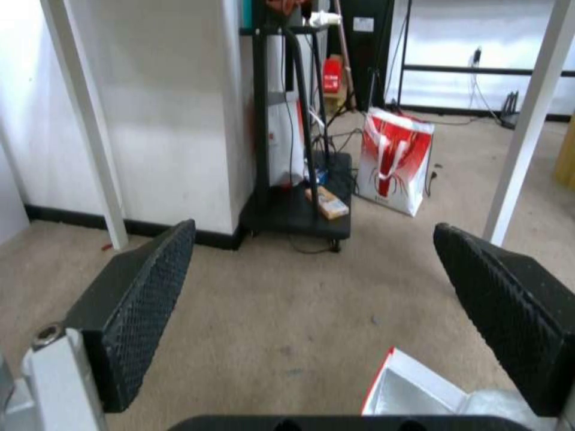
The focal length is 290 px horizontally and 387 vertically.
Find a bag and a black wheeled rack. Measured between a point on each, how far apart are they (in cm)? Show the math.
Bag: pixel (396, 144), depth ≈ 119.7 cm
Black wheeled rack: pixel (282, 210), depth ≈ 111.8 cm
Gap across the image ≈ 51.5 cm
Depth gap = 119.7 - 111.8 = 7.9 cm
Total distance = sqrt(gap across the image^2 + depth gap^2) = sqrt(51.5^2 + 7.9^2) = 52.1 cm
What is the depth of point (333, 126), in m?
2.274
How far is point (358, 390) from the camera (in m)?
0.664
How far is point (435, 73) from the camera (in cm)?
254.6
